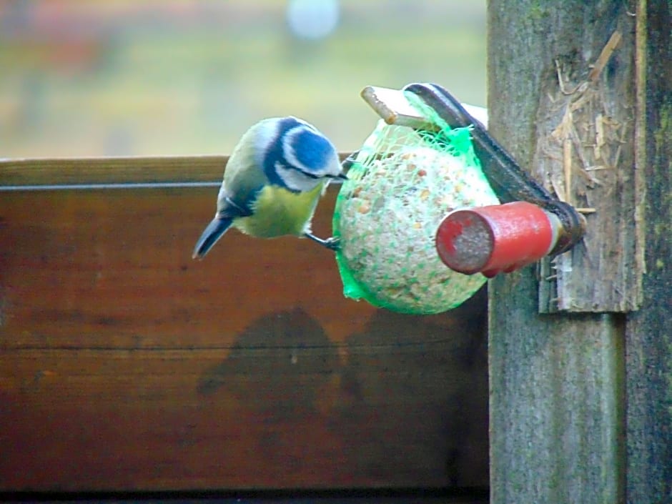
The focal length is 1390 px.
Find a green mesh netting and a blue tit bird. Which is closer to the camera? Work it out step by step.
Green mesh netting: at (406, 216), depth ≈ 49.2 cm
Blue tit bird: at (274, 182), depth ≈ 68.6 cm
Depths: 49.2 < 68.6
Answer: green mesh netting
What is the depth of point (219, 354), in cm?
55.1
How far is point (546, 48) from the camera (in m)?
0.482
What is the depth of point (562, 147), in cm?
47.9
